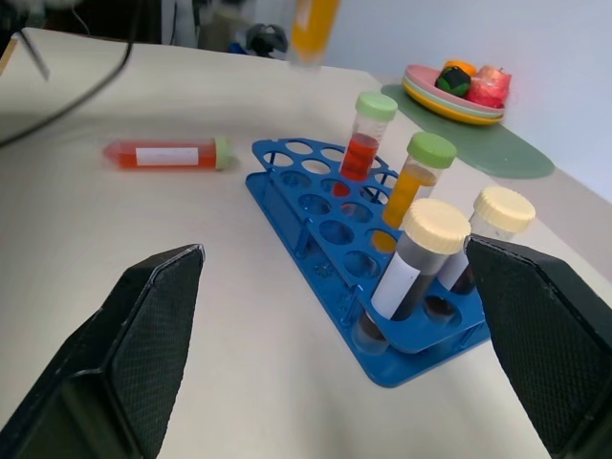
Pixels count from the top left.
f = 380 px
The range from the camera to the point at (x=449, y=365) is 27.4 centimeters.
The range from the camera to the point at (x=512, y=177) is 56.5 centimeters.
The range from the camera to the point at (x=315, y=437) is 21.3 centimeters.
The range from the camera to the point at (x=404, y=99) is 71.3 centimeters.
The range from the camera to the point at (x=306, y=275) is 30.0 centimeters.
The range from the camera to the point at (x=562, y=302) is 6.6 centimeters.
